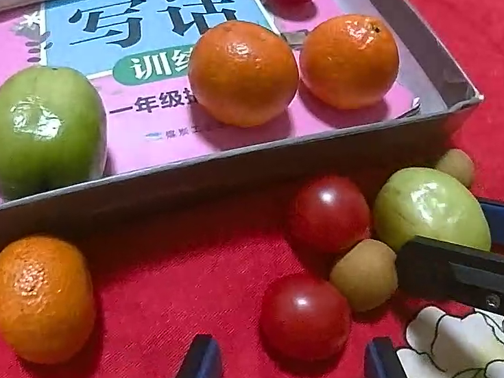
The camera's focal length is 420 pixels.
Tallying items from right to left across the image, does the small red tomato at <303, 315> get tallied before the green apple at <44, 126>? yes
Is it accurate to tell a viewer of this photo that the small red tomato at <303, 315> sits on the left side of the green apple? no
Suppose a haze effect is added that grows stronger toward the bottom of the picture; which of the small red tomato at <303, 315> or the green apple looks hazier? the small red tomato
